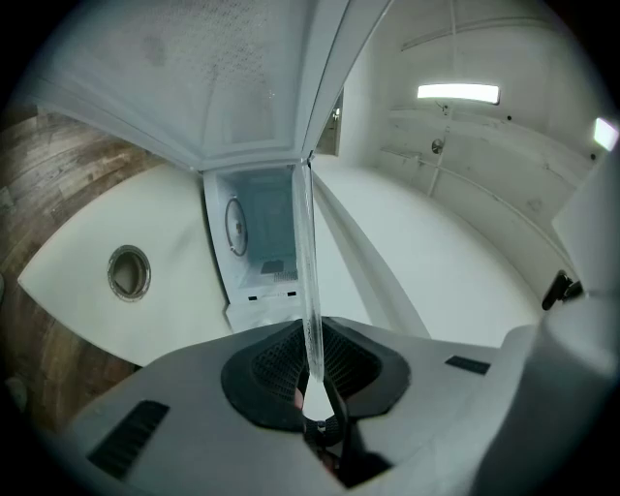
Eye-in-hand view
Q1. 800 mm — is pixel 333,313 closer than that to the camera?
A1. yes

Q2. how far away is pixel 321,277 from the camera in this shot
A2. 701 mm

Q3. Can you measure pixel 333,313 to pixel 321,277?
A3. 192 mm

